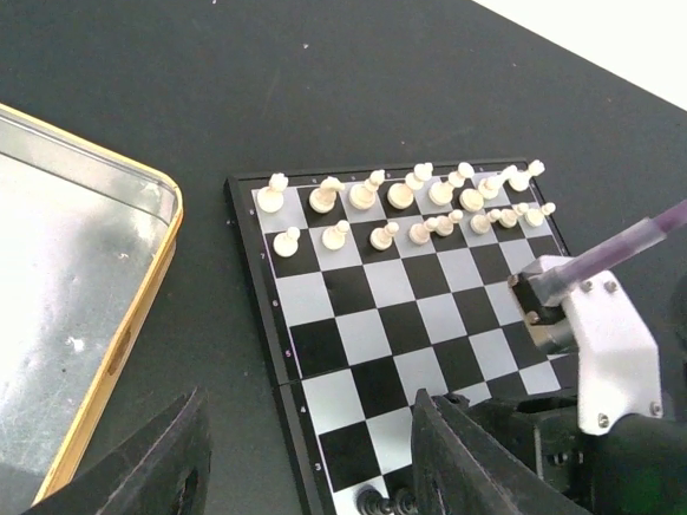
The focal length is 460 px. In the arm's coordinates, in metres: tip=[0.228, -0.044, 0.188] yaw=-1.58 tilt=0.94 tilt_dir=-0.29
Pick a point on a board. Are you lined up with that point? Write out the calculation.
Board: at (365, 326)
Spot straight below the gripper: (199, 454)
Offset right in the image ~ 0.095 m
Offset up in the image ~ 0.078 m
Image right, in the arm's axes = (cos(yaw), sin(yaw)) = (cos(-1.58), sin(-1.58)) = (-0.009, -1.000)
Image up, in the arm's axes = (-sin(yaw), cos(yaw)) = (1.000, -0.009)
Move = offset right * image right + offset up * image up = 0.095 * (-0.009, -1.000) + 0.078 * (1.000, -0.009) = (0.077, -0.096) m
New position = tip + move = (0.228, -0.044) + (0.077, -0.096) = (0.305, -0.140) m
Length of the move = sqrt(0.077**2 + (-0.096)**2) = 0.123 m
Lined up (within 0.02 m)? 0.123 >= 0.02, so no
